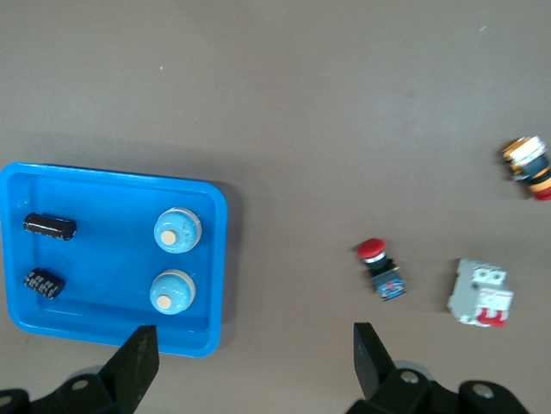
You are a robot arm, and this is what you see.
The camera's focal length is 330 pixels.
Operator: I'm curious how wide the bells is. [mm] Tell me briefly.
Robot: About 63 millimetres across.
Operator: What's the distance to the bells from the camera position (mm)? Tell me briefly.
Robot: I'd estimate 465 millimetres.
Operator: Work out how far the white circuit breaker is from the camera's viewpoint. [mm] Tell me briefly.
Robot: 399 millimetres.
